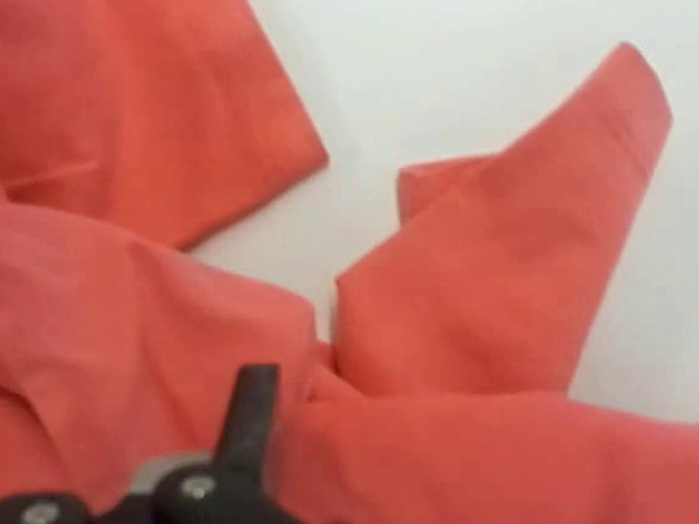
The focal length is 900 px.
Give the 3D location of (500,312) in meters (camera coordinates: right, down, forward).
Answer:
(0.041, 0.014, 0.245)

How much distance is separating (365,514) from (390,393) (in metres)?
0.040

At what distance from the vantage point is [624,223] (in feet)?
0.821

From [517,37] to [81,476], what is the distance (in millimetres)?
171

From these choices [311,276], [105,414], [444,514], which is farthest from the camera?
[311,276]

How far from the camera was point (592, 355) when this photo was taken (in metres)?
0.274

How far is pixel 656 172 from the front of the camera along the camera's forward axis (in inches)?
10.53

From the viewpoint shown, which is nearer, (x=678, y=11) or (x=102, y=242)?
(x=102, y=242)

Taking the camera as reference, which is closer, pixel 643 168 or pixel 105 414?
pixel 105 414

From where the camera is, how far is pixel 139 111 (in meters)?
0.257

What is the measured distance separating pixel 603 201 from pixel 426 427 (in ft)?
0.261

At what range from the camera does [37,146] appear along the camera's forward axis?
24.0 cm

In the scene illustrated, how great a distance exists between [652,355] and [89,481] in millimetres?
171

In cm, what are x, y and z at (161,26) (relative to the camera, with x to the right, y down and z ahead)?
(-5.3, -6.7, 25.7)

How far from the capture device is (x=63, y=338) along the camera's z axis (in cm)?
18.7

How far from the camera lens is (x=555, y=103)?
10.49 inches

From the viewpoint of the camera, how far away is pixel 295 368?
0.223 m

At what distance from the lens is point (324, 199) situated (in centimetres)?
26.9

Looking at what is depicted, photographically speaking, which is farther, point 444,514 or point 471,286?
point 471,286

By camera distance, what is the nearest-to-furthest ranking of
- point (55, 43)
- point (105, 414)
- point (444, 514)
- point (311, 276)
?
point (105, 414) < point (444, 514) < point (55, 43) < point (311, 276)

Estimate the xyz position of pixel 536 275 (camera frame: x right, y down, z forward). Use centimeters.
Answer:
(5.1, 0.4, 24.6)

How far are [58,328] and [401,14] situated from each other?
139 millimetres

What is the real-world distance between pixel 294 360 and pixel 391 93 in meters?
0.091
